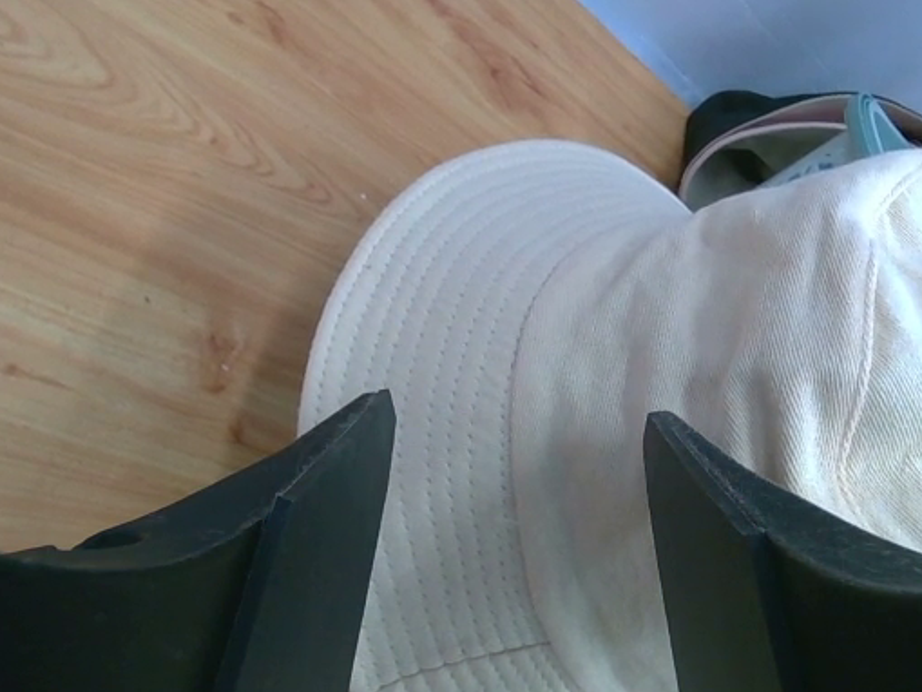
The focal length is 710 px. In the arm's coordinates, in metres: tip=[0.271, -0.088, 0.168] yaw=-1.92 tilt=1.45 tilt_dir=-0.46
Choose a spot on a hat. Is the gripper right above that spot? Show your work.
Hat: at (866, 326)
Going straight down, the gripper lands at: (403, 469)
Error right in the picture ≈ 0.039 m
Error up in the picture ≈ 0.013 m
Picture right, in the arm's axes = (cos(yaw), sin(yaw)) = (cos(-1.92), sin(-1.92)) = (-0.342, -0.940)
Picture up, in the arm's axes = (-sin(yaw), cos(yaw)) = (0.940, -0.342)
Move = error right * picture right + error up * picture up = 0.039 * (-0.342, -0.940) + 0.013 * (0.940, -0.342) = (-0.001, -0.041) m
New position = tip + move = (0.271, -0.088) + (-0.001, -0.041) = (0.270, -0.129) m
Distance to move = sqrt((-0.001)^2 + (-0.041)^2) = 0.041 m
Lined up (within 0.02 m)? 0.041 >= 0.02, so no
